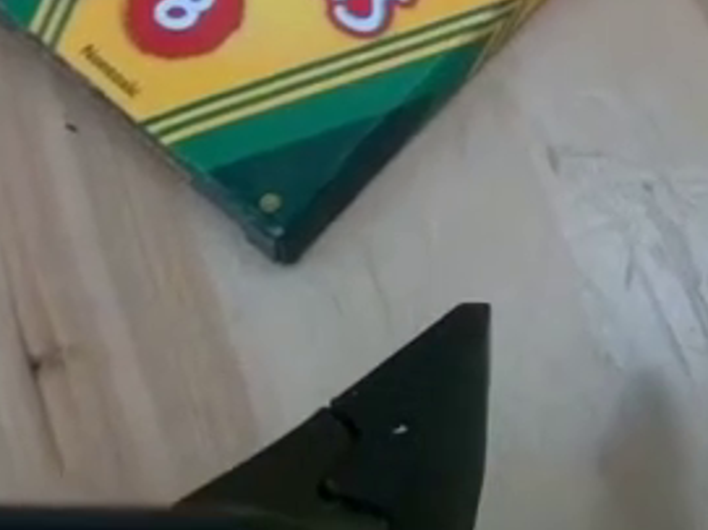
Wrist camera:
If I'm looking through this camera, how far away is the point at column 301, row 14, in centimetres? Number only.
13.3
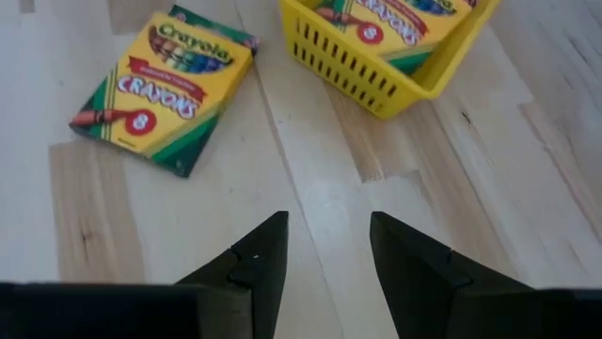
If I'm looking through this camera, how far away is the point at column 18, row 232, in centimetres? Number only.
16.0
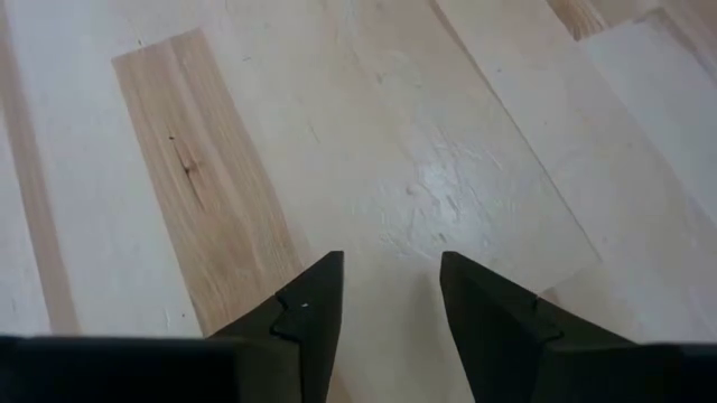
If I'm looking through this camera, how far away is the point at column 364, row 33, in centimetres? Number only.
15.1
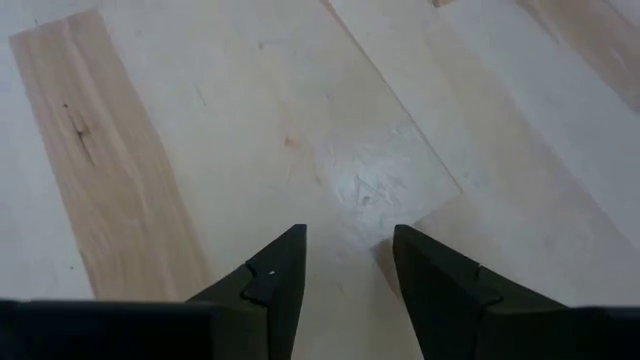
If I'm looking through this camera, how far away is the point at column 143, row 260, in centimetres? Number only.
11.3
